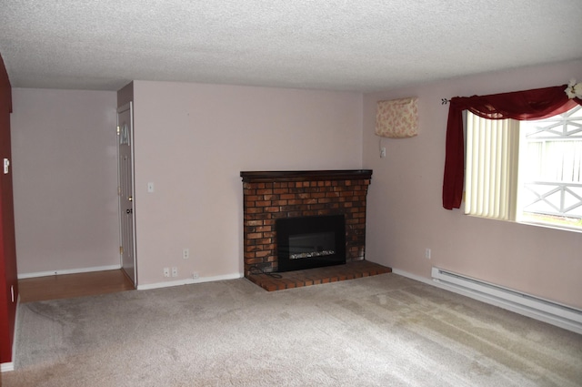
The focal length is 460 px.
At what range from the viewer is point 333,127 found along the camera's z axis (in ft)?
19.7

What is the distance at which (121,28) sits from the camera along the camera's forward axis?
2.80 meters

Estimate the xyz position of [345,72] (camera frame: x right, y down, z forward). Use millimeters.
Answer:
(514, -1150, 4414)

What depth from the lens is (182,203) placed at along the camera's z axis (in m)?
5.22

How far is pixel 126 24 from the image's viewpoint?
2.70 meters

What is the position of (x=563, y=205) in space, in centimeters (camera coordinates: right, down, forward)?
(234, 10, 399)

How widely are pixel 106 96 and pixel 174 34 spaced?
3.27m

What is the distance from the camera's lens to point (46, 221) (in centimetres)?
562

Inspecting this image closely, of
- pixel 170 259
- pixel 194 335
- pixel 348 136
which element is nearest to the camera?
pixel 194 335

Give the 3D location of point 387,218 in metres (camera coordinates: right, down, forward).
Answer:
(1.22, 0.31, 5.85)

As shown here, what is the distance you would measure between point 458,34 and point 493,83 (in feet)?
5.73

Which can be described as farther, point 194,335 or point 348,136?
point 348,136

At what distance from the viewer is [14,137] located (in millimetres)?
5410

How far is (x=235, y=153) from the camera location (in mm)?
5457

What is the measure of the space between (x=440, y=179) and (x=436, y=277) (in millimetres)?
1071

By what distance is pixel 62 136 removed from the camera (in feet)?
18.5

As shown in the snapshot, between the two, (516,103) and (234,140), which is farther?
(234,140)

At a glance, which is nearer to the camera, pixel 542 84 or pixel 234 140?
pixel 542 84

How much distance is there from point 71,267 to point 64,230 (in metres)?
0.47

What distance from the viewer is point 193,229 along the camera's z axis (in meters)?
5.30

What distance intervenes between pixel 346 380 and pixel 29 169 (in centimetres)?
451

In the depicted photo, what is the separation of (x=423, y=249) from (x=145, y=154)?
328 centimetres

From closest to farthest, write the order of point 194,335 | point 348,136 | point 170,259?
point 194,335 → point 170,259 → point 348,136
